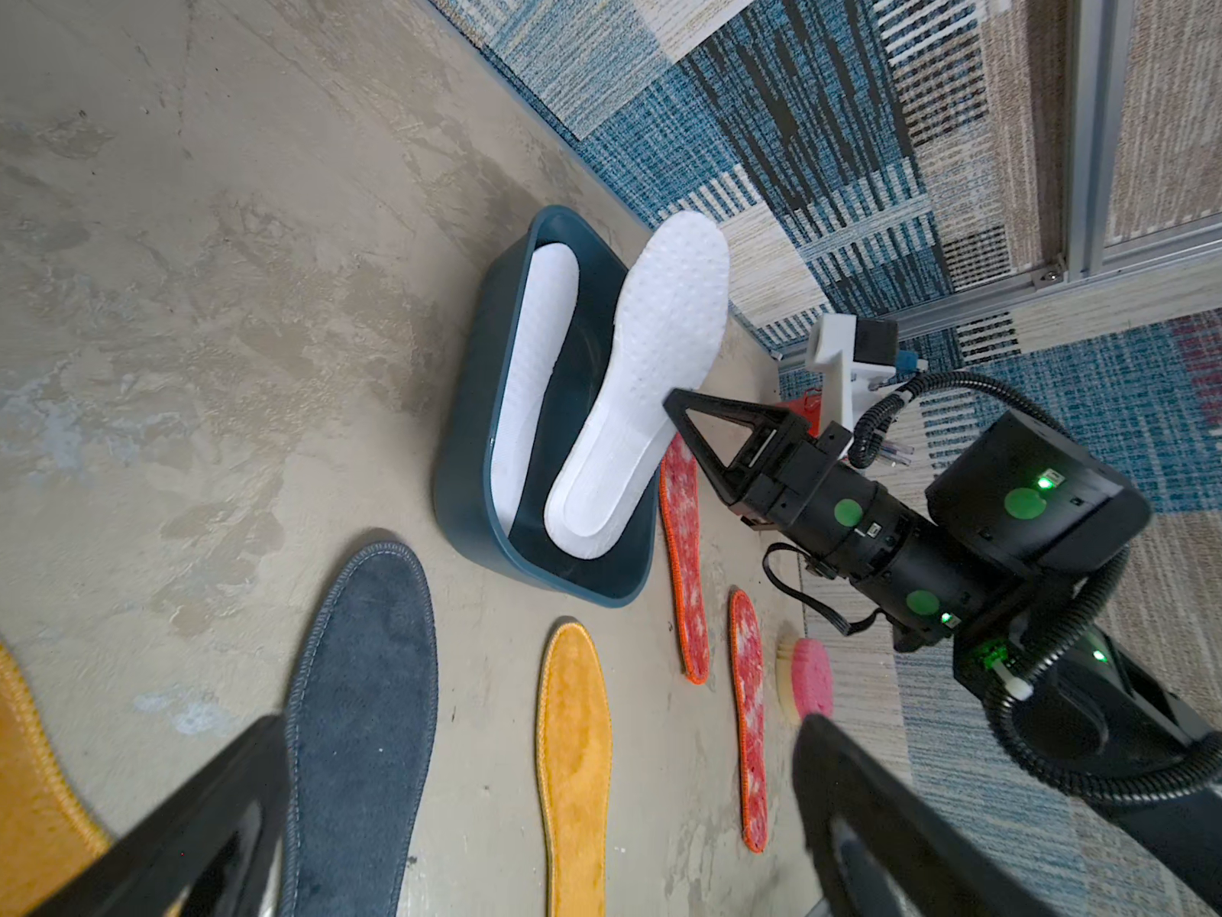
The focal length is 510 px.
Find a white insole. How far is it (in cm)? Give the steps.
Pixel: (673, 294)
Endpoints: (585, 558), (706, 217)
Apparent size = sqrt((706 - 585)^2 + (558 - 217)^2) = 362 px
Actual size ≈ 23.8 cm
Depth = focal length * actual size / apparent size = 510 * 23.8 / 362 = 33.5 cm
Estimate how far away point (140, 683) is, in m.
0.200
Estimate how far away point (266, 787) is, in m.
0.090
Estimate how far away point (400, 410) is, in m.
0.305
